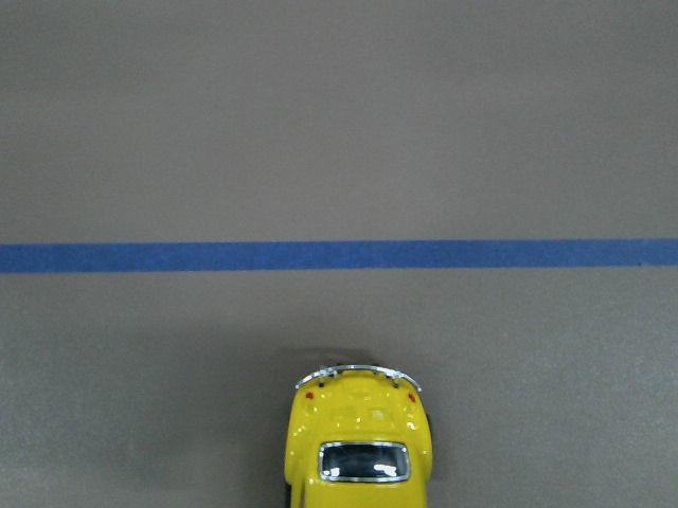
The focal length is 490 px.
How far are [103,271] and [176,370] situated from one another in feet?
0.142

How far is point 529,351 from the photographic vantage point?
0.576 feet

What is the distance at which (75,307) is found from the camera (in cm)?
17.1

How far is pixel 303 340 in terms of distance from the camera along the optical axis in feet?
0.568

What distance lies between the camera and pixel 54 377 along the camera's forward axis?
0.170 m

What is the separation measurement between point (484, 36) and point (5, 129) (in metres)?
0.175

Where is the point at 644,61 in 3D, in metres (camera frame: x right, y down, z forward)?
(0.114, -0.071, 0.181)

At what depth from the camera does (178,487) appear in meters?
0.170

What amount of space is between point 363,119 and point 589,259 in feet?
0.317

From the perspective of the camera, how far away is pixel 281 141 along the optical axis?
17.5 centimetres

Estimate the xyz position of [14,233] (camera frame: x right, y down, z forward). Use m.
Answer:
(-0.114, -0.007, 0.171)

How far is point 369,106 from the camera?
177 millimetres

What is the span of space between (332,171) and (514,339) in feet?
0.292

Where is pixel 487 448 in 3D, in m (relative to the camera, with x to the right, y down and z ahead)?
(0.053, 0.070, 0.174)

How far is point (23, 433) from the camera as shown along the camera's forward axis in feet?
0.554

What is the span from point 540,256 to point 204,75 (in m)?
0.137

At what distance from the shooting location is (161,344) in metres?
0.171

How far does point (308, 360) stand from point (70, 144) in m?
0.114
